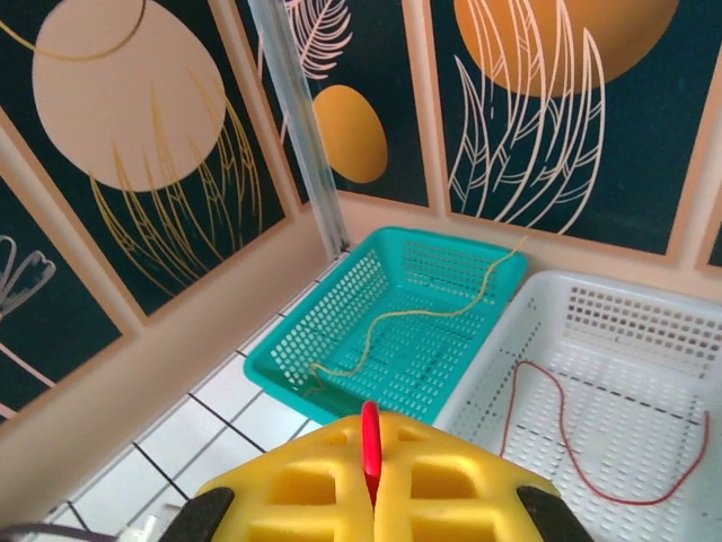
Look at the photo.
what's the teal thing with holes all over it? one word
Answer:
basket
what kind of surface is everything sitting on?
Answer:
white tiles with dark lines
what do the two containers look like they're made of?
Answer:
They look like they're made of plastic.
At what distance from the camera does the white basket at pixel (632, 328) appear?
Answer:
approximately 55.1 centimetres
